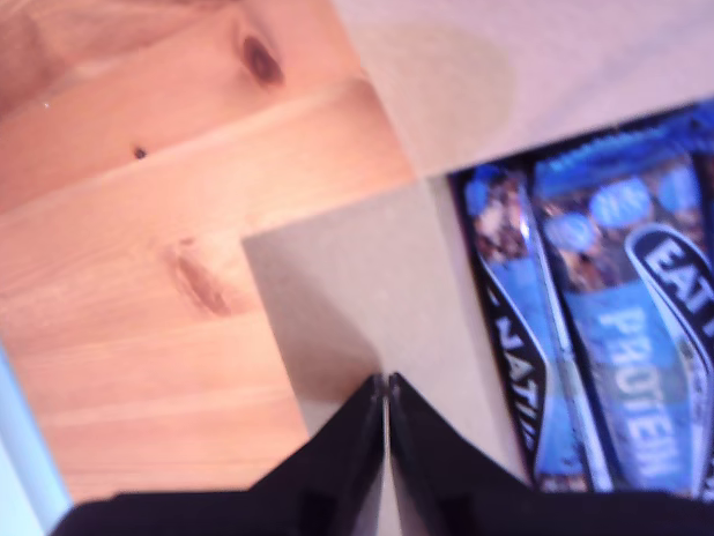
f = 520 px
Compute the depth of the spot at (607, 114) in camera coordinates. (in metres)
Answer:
Roughly 0.112 m from the viewpoint.
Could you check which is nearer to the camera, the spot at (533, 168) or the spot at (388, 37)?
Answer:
The spot at (388, 37) is in front.
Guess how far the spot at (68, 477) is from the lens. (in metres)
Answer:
Close to 0.400 m.
